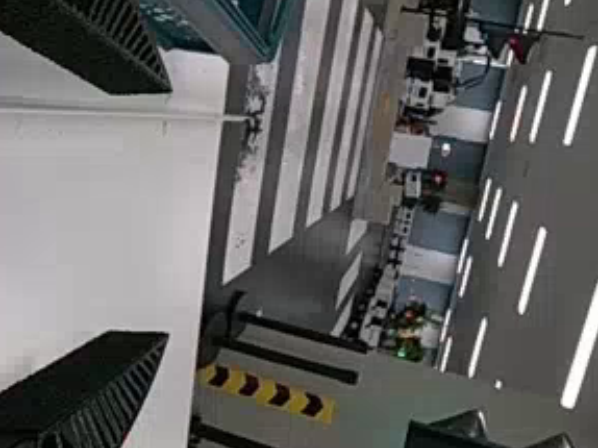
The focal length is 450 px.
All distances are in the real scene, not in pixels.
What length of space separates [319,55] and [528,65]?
821.1 centimetres

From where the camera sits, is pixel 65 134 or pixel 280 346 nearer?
pixel 65 134

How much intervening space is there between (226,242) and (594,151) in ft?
13.878

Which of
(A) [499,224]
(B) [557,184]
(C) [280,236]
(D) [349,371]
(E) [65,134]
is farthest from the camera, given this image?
(A) [499,224]

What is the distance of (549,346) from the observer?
4781mm

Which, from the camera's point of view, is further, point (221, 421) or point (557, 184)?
point (557, 184)

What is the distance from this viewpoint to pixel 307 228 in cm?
435.7

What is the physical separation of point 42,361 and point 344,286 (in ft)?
24.557

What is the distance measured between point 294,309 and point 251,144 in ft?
7.833

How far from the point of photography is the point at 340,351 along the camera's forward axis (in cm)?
321.7

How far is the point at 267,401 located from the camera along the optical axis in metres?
2.560

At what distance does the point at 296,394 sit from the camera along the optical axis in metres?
2.552

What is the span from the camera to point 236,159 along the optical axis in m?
2.525

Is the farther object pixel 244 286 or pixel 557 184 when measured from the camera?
pixel 557 184

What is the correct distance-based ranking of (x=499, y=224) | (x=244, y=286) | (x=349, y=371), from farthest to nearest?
(x=499, y=224) → (x=244, y=286) → (x=349, y=371)

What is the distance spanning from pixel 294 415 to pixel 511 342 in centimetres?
493.7

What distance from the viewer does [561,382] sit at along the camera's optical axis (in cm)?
422.7

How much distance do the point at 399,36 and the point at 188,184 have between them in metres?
6.348

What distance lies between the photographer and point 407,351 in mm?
10320

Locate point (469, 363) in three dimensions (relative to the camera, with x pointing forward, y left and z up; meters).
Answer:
(8.966, -3.461, -2.830)

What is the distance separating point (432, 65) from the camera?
8.528 meters

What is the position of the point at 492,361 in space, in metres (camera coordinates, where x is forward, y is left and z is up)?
(7.243, -3.184, -2.263)

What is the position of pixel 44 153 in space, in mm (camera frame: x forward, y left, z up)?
(379, 206, 58)
